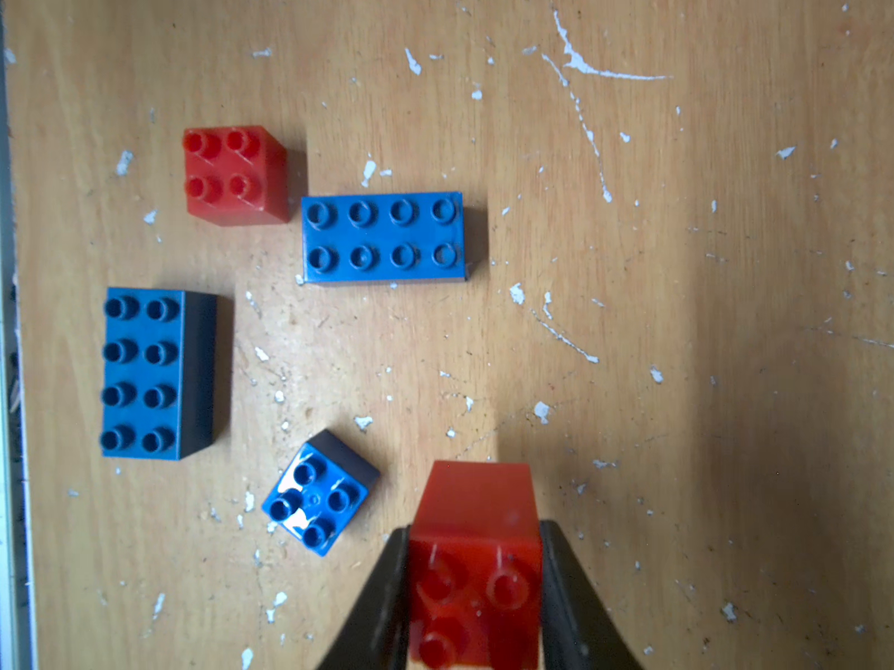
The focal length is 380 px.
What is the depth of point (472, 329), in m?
0.164
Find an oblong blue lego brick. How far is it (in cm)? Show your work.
Position in the image: (397, 235)
Endpoints: (303, 240), (464, 235)
Span in pixels = sqrt((464 - 303)^2 + (240 - 235)^2) = 161 px
Physical span: about 6.2 cm
Depth = focal length * physical span / span in pixels = 380 * 6.2 / 161 = 14.6 cm
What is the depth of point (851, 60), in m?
0.160
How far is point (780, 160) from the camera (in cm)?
16.1
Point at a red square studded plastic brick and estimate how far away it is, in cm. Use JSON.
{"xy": [475, 536], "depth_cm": 8.6}
